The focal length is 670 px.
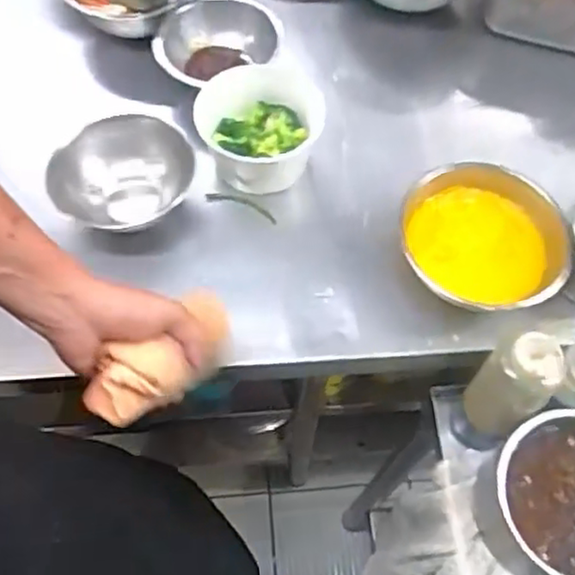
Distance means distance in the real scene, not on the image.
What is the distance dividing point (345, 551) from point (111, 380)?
105.7 cm

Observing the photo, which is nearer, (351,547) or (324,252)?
(324,252)

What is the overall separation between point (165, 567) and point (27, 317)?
1.360ft

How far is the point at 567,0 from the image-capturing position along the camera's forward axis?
821 mm

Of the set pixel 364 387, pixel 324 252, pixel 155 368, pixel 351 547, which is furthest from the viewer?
pixel 351 547

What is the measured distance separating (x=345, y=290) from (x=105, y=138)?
32.0 centimetres

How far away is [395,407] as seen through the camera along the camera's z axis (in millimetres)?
1002

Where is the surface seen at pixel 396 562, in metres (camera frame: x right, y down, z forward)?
(0.128, 0.322, 0.794)

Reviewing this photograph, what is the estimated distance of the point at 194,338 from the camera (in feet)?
1.816

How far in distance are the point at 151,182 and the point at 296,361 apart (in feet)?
0.852

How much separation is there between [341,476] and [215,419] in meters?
0.560

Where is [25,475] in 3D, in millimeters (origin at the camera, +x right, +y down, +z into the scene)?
(-297, 213, 769)

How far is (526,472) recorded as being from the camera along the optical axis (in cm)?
67.0

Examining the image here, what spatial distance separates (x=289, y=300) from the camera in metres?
0.727

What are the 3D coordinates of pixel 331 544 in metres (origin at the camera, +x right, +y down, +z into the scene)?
(0.093, 0.543, 1.434)

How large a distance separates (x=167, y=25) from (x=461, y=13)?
0.384m

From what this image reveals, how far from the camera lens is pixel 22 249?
1.521 feet

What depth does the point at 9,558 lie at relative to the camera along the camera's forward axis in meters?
0.734

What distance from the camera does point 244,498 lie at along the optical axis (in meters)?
1.481

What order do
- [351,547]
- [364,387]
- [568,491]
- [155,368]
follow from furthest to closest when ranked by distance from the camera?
[351,547] > [364,387] > [568,491] > [155,368]

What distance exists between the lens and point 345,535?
1435 mm

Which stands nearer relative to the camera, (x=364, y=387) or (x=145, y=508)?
(x=145, y=508)

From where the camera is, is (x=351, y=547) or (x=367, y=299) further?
(x=351, y=547)
